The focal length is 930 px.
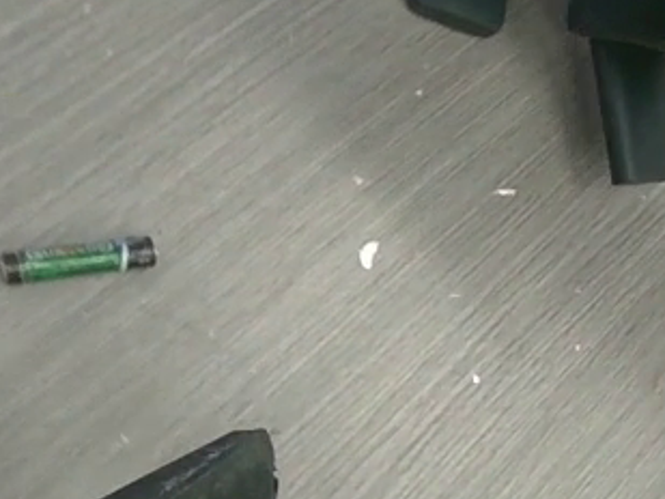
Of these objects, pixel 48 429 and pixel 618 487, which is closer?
pixel 48 429

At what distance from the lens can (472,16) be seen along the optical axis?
36.9 cm

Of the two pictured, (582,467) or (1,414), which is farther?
(582,467)

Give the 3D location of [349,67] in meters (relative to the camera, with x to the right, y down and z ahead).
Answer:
(0.009, -0.067, 0.362)

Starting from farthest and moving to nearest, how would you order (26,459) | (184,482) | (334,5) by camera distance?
1. (334,5)
2. (26,459)
3. (184,482)

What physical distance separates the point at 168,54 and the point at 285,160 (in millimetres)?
50

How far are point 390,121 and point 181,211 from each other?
0.280ft

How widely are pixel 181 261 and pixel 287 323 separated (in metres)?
0.04

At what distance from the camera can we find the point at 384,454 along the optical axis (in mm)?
340

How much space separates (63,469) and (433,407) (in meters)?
0.13

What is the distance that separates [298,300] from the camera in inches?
13.39

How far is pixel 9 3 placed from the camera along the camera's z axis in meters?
0.33

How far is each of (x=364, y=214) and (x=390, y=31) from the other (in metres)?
0.07

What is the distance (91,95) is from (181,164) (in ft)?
0.11

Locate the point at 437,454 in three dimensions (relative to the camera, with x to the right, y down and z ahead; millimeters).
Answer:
(40, 77, 347)

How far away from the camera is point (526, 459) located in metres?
0.36

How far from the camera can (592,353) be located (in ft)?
1.24

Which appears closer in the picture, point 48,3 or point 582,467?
point 48,3

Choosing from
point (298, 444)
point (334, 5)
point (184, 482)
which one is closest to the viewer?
point (184, 482)

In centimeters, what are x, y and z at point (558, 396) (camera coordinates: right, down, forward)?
(9.2, 6.0, 36.7)

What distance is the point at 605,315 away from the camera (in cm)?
38.2

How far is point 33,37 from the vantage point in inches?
12.90

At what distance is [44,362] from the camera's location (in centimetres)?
31.1
